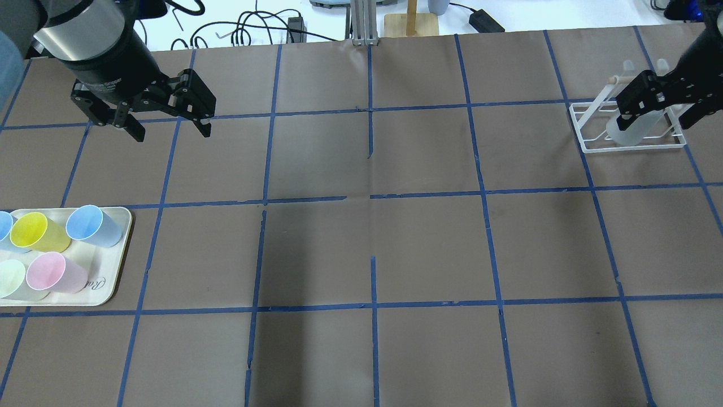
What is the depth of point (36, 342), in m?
0.79
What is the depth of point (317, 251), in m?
0.84
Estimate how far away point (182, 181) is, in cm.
93.3
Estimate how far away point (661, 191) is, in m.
0.85
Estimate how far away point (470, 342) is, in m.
0.75
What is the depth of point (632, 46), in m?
1.01
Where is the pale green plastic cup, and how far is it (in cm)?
(13, 280), 80.2 cm
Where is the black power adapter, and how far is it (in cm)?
(480, 20), 116.4 cm
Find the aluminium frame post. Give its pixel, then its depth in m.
(364, 12), 0.972 m
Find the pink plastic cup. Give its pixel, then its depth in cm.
(51, 272), 80.9 cm
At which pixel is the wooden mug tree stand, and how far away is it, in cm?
(411, 23), 114.1 cm
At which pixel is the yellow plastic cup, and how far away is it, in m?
(32, 229), 0.841 m
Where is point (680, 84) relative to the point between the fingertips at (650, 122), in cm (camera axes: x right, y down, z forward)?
-3.4, -2.8, -9.7
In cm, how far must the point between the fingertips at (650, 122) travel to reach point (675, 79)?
11.1
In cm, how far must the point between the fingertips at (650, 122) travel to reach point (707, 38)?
16.2
